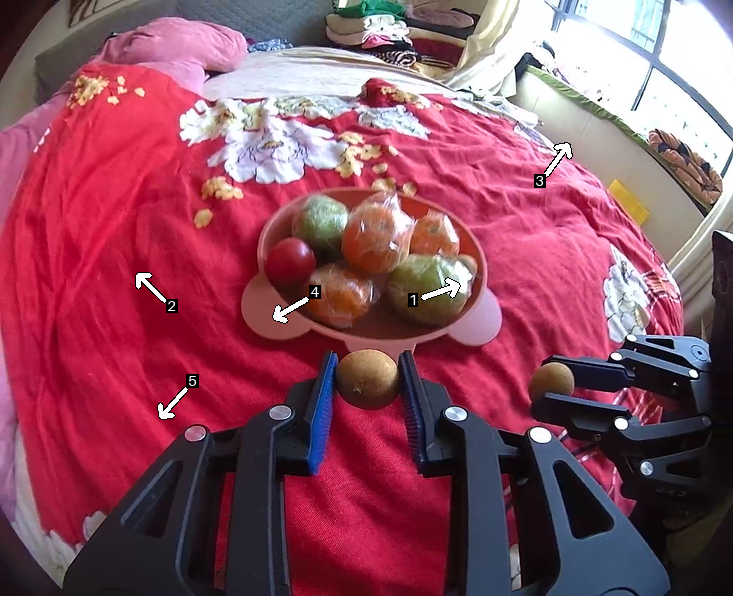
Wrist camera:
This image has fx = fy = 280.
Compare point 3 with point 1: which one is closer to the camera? Point 1.
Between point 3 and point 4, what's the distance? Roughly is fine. 193 centimeters.
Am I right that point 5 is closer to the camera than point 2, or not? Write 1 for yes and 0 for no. 1
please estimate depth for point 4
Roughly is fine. 15 centimeters.
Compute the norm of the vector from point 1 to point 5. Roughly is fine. 18 centimeters.
